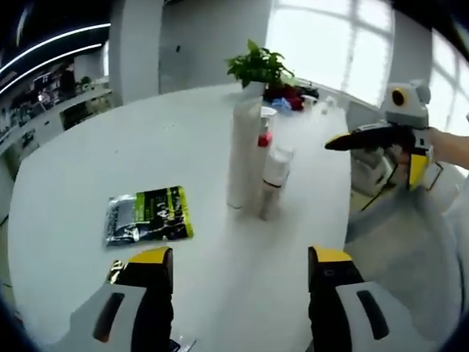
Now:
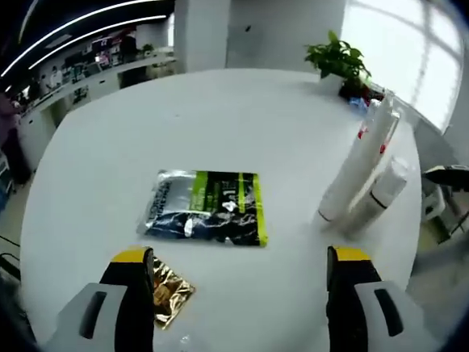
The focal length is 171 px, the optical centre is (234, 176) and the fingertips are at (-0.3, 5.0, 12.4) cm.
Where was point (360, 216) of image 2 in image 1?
[263, 199]
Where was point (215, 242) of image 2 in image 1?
[155, 240]
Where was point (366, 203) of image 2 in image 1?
[263, 188]
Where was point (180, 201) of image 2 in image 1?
[127, 217]
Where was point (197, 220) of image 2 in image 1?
[141, 228]
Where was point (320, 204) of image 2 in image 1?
[227, 197]
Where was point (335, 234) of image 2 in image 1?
[251, 218]
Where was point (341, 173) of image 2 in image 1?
[231, 170]
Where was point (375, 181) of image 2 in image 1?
[265, 169]
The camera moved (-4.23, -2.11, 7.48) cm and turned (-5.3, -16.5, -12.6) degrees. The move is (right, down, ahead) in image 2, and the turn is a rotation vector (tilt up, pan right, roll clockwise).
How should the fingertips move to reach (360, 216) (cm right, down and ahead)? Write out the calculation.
Same point in image 1: (263, 199)
Lens distortion: too large to triangulate
Depth by eye ≈ 15.8 cm
Right of the camera ≈ 14.8 cm
Down from the camera ≈ 4.8 cm
From the fingertips = (right, down, depth) - fingertips = (14.8, 4.8, 15.8) - (-0.3, 5.0, 12.4) = (15.1, -0.2, 3.4) cm
Between the fingers? no
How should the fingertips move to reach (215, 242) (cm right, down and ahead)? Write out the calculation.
Same point in image 1: (155, 240)
Lens distortion: too large to triangulate
Depth by eye ≈ 18.5 cm
Right of the camera ≈ -2.2 cm
Down from the camera ≈ 7.6 cm
From the fingertips = (right, down, depth) - fingertips = (-2.2, 7.6, 18.5) - (-0.3, 5.0, 12.4) = (-1.9, 2.6, 6.1) cm
Between the fingers? no
